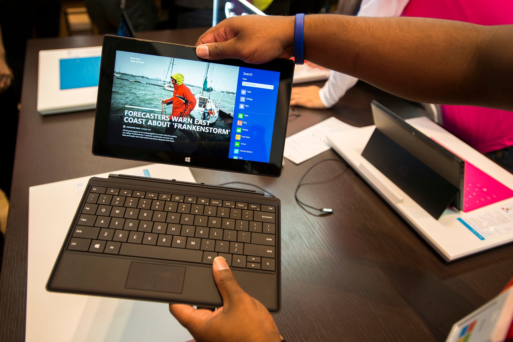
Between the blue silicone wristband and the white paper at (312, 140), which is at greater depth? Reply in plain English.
It would be the white paper.
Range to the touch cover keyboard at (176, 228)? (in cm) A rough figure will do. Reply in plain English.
47 cm or so.
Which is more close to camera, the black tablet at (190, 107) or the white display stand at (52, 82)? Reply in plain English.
The closer one is the black tablet.
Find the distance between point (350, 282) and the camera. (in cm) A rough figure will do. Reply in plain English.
The camera is 51 cm from point (350, 282).
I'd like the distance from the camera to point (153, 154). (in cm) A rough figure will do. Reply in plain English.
Maybe 52 cm.
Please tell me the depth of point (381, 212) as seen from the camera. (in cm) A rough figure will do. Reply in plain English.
Looks like 61 cm.
